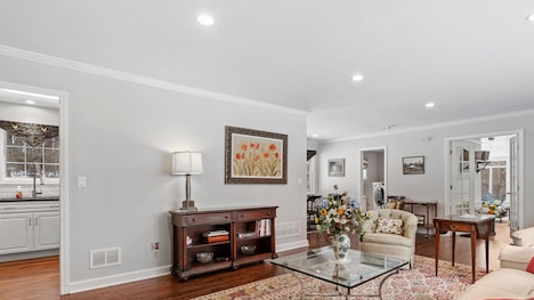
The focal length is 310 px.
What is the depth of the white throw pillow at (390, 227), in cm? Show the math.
Opposite edges: (376, 225), (402, 227)
True span ≈ 36.4 cm
Apparent span = √((402 - 376)² + (227 - 225)²) = 26 px
Distance = focal length × true span / apparent span = 310 × 36.4 / 26 = 434.0 cm
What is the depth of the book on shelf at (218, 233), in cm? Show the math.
Opposite edges: (203, 234), (229, 232)
True span ≈ 33.4 cm
Apparent span = √((229 - 203)² + (234 - 232)²) = 26 px
Distance = focal length × true span / apparent span = 310 × 33.4 / 26 = 398.2 cm
